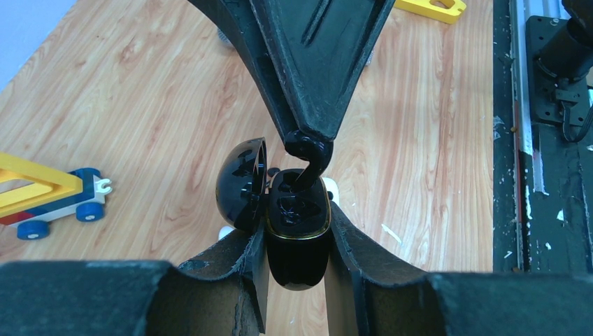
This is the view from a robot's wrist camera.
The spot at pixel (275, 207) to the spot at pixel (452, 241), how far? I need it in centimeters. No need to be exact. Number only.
30
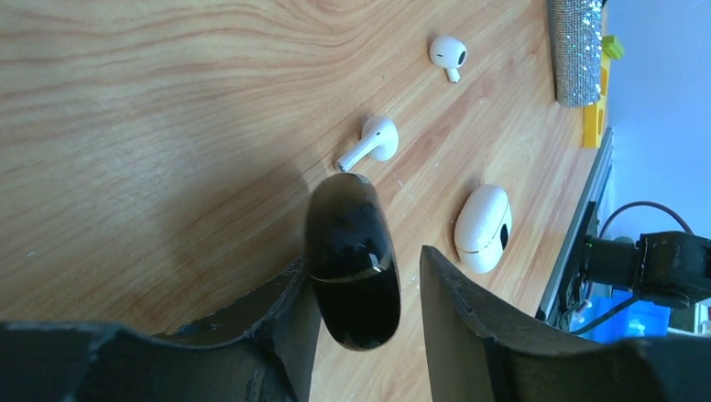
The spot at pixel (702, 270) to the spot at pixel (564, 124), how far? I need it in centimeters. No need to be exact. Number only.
24
